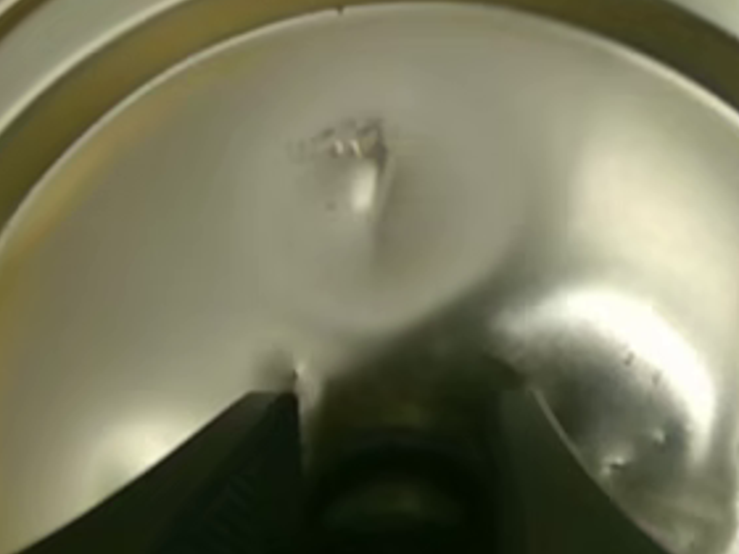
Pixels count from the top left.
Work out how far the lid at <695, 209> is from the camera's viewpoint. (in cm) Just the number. 13.8
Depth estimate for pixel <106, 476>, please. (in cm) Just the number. 15.7
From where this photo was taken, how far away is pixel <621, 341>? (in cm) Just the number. 14.3
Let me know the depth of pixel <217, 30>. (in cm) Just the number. 14.0
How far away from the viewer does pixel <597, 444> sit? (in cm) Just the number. 14.4
